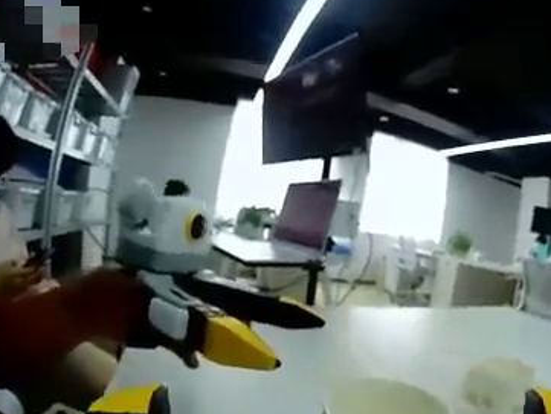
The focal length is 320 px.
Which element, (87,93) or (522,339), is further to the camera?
(87,93)

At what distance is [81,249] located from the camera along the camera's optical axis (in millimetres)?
3197

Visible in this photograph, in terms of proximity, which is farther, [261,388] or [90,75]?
[90,75]

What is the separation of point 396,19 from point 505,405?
3.180 m

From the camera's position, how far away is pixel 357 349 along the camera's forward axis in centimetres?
53.6

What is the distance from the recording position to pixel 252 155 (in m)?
5.021

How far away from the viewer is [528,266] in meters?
1.896

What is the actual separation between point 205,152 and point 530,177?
669.6 centimetres

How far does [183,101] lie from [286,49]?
246.4 cm

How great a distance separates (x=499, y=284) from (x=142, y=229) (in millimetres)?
4458

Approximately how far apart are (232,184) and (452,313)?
436.9cm

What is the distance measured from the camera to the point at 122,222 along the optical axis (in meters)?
0.279

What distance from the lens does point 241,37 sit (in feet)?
10.937

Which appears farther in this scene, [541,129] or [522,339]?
[541,129]

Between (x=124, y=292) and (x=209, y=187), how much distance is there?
473.8 centimetres

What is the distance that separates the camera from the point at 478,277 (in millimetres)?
3434

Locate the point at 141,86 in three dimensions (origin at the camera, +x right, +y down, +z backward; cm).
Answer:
(-219.9, -193.1, -460.2)

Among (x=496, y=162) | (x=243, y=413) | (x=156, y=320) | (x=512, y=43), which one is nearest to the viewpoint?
(x=156, y=320)

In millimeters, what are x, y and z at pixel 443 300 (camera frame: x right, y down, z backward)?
(2153, 1190, -3648)

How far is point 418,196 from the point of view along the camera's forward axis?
18.421 feet

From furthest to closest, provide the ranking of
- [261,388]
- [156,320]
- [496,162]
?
1. [496,162]
2. [261,388]
3. [156,320]

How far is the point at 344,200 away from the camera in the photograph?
5.303 meters

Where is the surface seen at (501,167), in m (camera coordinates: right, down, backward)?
(4.653, -0.989, -5.568)
